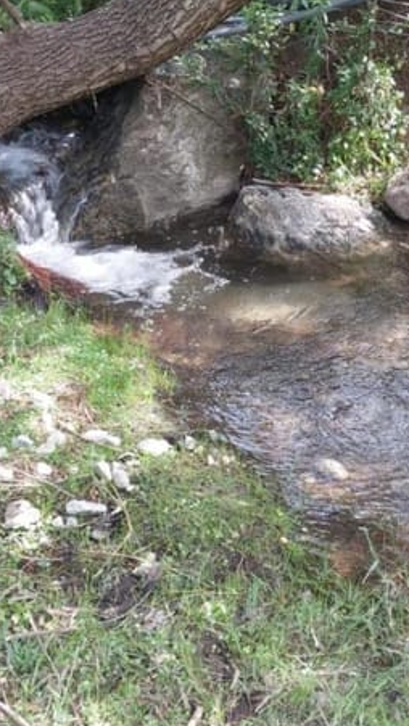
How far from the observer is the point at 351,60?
5339 mm

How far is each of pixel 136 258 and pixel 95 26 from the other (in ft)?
4.08

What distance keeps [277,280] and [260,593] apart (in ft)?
8.15

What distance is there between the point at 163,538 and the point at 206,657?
44cm

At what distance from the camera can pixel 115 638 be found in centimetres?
234

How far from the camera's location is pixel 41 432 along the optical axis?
10.0ft

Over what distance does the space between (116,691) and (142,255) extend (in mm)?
3160

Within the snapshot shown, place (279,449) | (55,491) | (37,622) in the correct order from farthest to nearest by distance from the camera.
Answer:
1. (279,449)
2. (55,491)
3. (37,622)

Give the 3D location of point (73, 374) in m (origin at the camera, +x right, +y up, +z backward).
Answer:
(-0.52, -0.05, -3.48)

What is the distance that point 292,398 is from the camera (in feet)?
12.4

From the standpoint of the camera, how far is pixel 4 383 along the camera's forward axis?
3.29 meters

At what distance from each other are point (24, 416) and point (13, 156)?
279cm

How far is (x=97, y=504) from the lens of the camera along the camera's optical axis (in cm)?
276

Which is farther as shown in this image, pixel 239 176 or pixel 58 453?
pixel 239 176

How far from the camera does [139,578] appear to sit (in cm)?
254

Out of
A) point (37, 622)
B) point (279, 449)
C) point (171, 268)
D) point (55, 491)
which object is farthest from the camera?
point (171, 268)

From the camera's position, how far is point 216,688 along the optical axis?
2.26 metres

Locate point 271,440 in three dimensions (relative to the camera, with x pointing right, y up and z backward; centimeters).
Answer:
(27, -32, -349)

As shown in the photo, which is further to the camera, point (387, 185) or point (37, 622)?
point (387, 185)

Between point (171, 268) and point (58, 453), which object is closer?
point (58, 453)

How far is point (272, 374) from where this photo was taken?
13.0ft

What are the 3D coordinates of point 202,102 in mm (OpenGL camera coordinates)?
(-8, 1553, -5289)

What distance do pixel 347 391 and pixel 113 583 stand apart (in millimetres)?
1665
